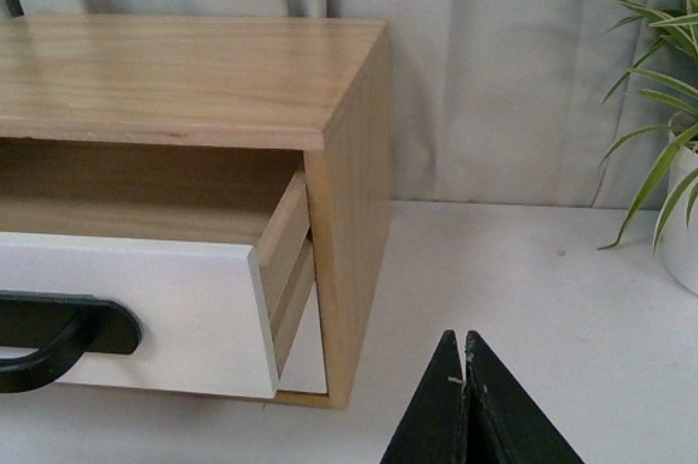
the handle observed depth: 23.6 centimetres
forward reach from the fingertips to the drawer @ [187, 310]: 10.2 centimetres
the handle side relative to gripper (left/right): left
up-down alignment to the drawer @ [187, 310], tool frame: 7.8 centimetres down
